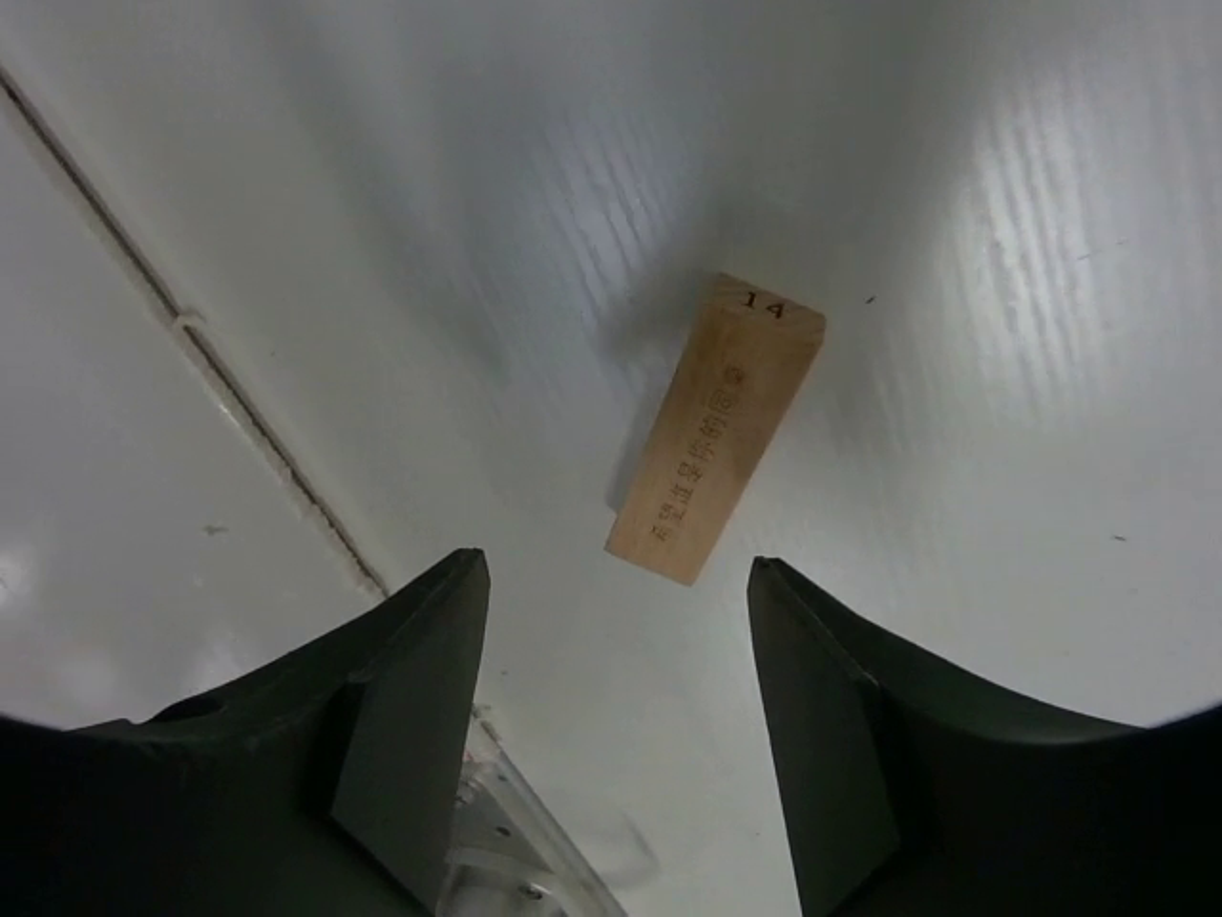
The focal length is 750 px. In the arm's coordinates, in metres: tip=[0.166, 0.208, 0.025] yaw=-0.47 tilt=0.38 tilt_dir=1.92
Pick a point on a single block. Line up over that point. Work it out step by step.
Single block: at (716, 430)
Spot straight below the gripper: (650, 484)
Error right in the image ~ 0.015 m
Error up in the image ~ 0.018 m
Image right, in the arm's axes = (cos(yaw), sin(yaw)) = (cos(-0.47), sin(-0.47)) = (0.892, -0.453)
Image up, in the arm's axes = (-sin(yaw), cos(yaw)) = (0.453, 0.892)
Move = error right * image right + error up * image up = 0.015 * (0.892, -0.453) + 0.018 * (0.453, 0.892) = (0.022, 0.009) m
New position = tip + move = (0.166, 0.208) + (0.022, 0.009) = (0.188, 0.217) m
Distance to move = sqrt(0.022**2 + 0.009**2) = 0.024 m
Lined up before moving (within 0.02 m)? 0.024 >= 0.02, so no
